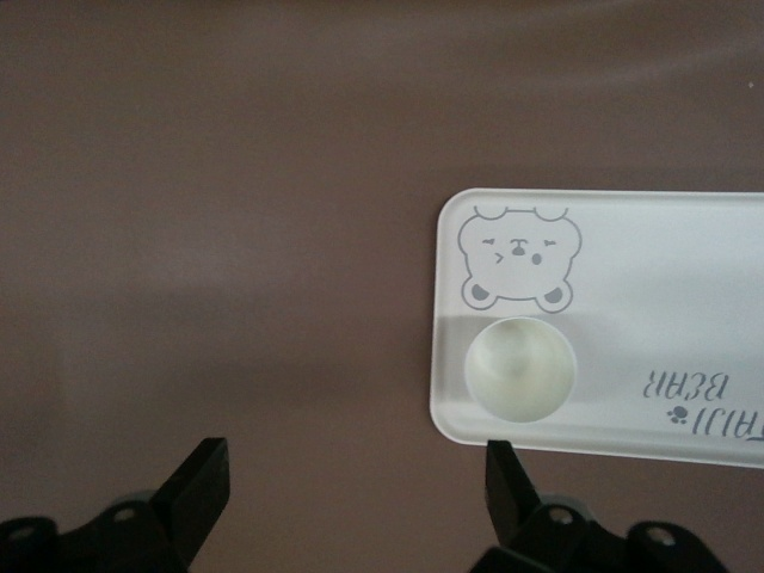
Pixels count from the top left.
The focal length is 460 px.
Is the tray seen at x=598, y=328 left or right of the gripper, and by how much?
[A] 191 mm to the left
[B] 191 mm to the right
[B]
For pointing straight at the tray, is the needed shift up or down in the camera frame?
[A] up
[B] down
[A]
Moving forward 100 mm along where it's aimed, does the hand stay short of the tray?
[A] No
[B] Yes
[B]
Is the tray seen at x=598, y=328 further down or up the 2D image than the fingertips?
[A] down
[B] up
[B]
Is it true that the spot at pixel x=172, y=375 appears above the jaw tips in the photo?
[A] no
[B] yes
[B]
